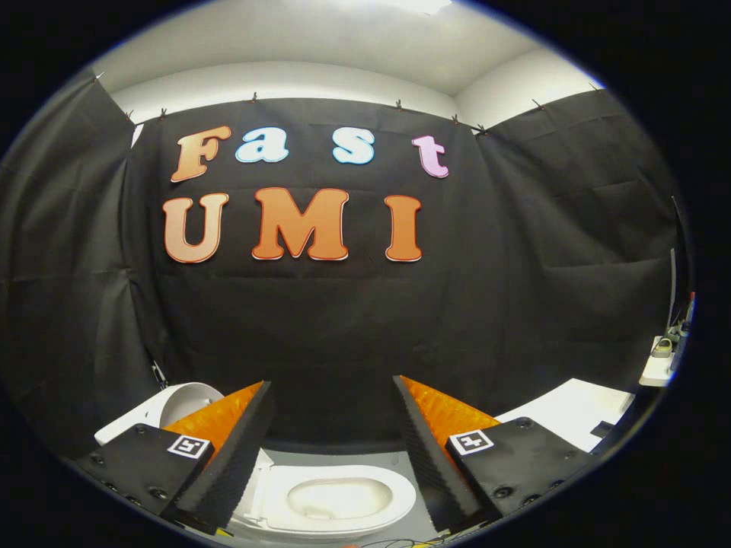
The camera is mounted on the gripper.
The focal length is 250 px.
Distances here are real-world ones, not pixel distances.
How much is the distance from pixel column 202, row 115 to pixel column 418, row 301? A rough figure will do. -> 169 centimeters
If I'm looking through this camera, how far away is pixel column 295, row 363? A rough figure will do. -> 99 centimeters
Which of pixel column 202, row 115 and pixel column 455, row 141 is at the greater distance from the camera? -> pixel column 455, row 141
